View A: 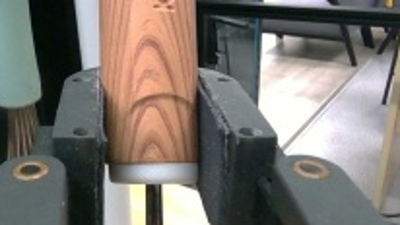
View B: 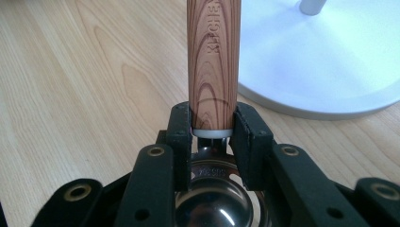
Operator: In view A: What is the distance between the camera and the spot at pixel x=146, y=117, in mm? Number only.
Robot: 95
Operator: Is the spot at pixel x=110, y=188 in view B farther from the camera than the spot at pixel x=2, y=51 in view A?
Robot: nope
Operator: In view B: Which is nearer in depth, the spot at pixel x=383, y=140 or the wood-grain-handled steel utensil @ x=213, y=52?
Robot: wood-grain-handled steel utensil @ x=213, y=52
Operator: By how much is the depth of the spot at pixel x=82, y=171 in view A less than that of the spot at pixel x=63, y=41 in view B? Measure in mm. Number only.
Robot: 124
